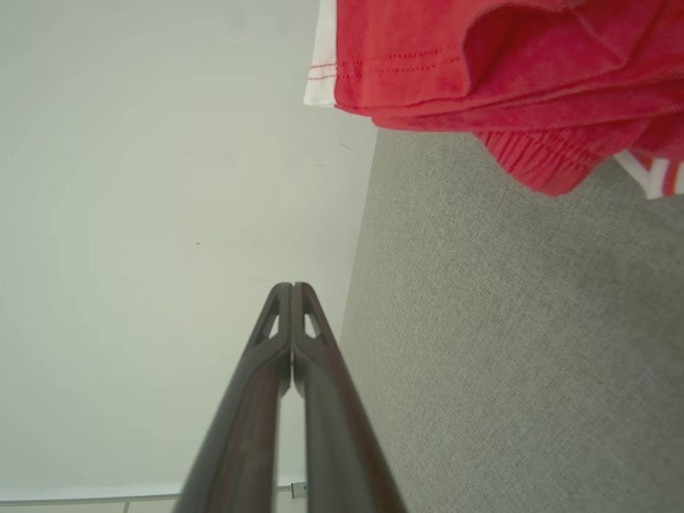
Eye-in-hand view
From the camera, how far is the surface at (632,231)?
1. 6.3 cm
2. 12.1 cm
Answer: 2
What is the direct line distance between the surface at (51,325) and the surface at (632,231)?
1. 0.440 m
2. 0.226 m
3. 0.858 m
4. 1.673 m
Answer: 3
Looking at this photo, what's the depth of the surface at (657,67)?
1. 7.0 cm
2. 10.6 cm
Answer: 1
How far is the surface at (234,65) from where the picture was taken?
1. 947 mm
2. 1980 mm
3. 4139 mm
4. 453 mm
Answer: 4
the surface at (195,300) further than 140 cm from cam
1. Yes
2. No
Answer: 2
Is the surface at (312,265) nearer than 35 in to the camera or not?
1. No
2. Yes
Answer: 2
